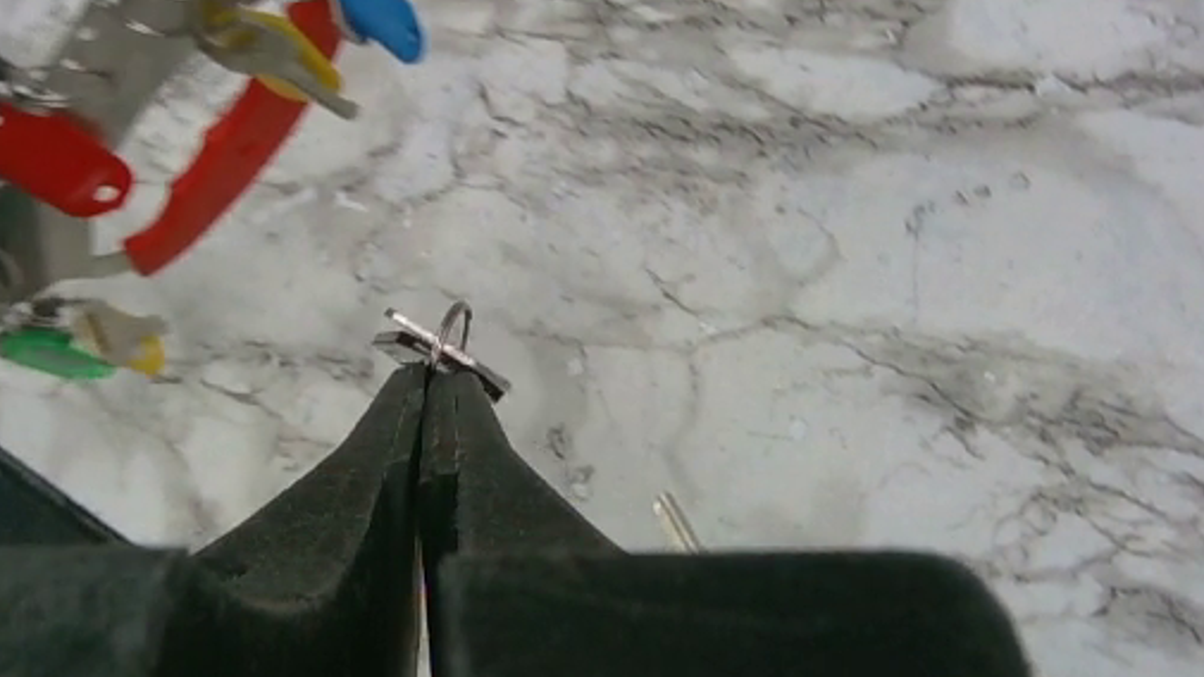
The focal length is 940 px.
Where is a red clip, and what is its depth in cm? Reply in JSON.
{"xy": [48, 156], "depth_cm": 22.0}
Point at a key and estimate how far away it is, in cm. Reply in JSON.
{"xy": [370, 8], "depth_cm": 25.8}
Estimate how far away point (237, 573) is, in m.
0.070
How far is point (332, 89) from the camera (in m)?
0.264
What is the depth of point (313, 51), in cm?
25.2
